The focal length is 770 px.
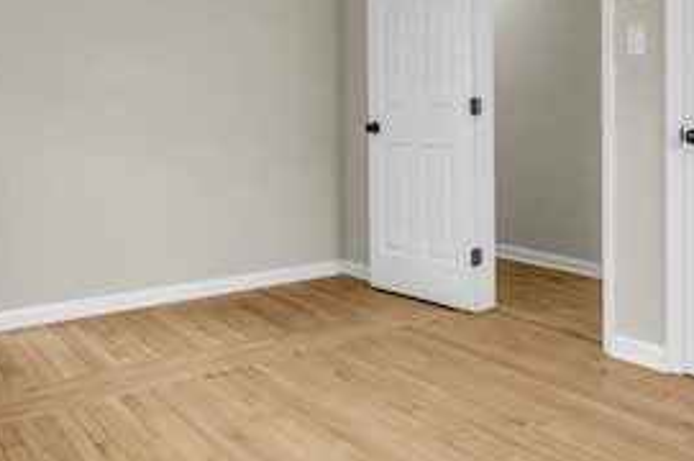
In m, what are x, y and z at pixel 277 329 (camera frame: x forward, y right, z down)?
(3.81, -0.32, 0.45)

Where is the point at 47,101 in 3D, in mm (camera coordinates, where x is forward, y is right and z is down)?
(3855, -1479, -659)

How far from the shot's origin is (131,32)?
13.3ft

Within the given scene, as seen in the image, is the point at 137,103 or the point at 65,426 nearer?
the point at 65,426

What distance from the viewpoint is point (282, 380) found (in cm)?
312

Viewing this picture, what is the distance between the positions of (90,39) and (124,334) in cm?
149

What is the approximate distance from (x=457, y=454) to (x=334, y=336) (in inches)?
51.2

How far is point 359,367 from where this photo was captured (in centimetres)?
325

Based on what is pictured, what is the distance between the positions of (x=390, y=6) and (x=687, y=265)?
2.18 meters

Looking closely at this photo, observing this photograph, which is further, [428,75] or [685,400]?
[428,75]

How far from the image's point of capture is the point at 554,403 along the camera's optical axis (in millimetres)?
2816

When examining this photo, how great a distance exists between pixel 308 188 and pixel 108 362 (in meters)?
1.81

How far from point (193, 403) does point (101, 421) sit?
313 mm

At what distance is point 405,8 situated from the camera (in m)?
4.13

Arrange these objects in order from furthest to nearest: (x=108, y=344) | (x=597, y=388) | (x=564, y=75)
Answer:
(x=564, y=75)
(x=108, y=344)
(x=597, y=388)

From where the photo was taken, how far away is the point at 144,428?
2.70 meters

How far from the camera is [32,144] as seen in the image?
3.85 m

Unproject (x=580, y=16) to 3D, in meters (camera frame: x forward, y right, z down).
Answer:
(4.66, 1.48, -1.36)

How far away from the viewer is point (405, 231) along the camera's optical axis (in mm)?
4333

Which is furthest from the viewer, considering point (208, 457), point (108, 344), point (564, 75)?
point (564, 75)

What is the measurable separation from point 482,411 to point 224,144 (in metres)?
2.34

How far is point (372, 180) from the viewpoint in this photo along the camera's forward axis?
4531 millimetres
